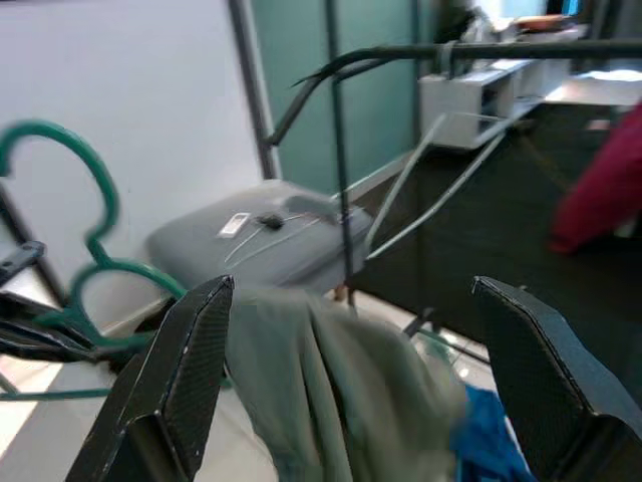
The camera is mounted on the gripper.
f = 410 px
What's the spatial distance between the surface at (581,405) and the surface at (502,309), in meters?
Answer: My estimate is 0.029 m.
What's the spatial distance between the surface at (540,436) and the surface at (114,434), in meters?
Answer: My estimate is 0.076 m.
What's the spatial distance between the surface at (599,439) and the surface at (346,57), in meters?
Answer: My estimate is 0.672 m.
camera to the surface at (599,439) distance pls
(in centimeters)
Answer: 6.6 cm.
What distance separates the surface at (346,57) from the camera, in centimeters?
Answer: Close to 65.6 cm.
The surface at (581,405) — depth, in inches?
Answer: About 2.7 in.
